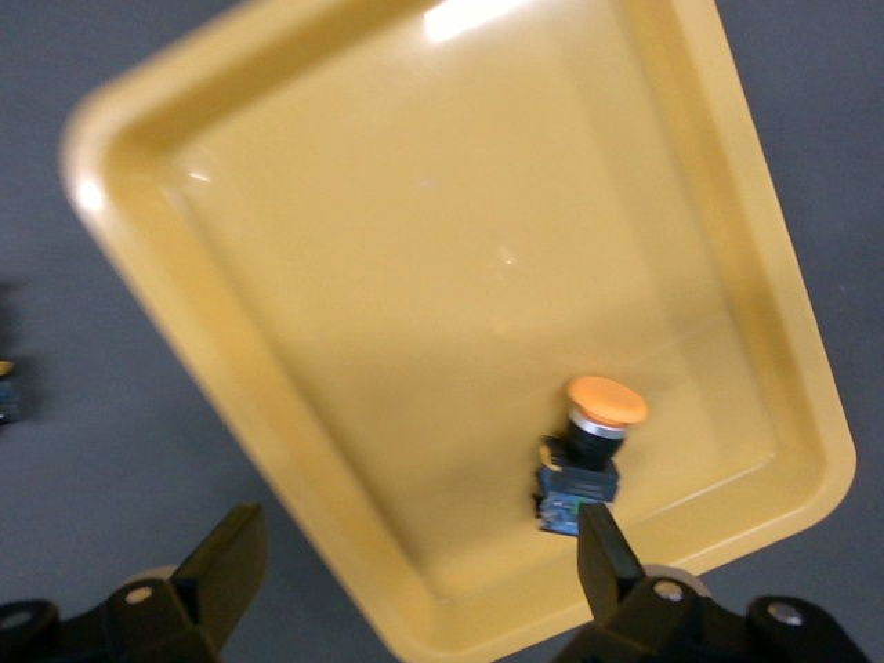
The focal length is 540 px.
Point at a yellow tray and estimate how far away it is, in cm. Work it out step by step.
Position in the image: (391, 217)
Endpoints: (212, 398), (764, 167)
Span in the image = √((764 - 212)² + (398 - 167)²) = 598 px
True span ≈ 26.4 cm
Distance = focal length × true span / span in the image = 540 × 26.4 / 598 = 23.8 cm
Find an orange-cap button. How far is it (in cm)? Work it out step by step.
Position in the image: (602, 399)
Endpoints: (568, 386), (646, 418)
Span in the image = √((646 - 568)² + (418 - 386)²) = 84 px
True span ≈ 3.9 cm
Distance = focal length × true span / span in the image = 540 × 3.9 / 84 = 25.1 cm
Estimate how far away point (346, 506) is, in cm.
28.0
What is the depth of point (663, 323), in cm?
27.0
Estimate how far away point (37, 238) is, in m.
0.25
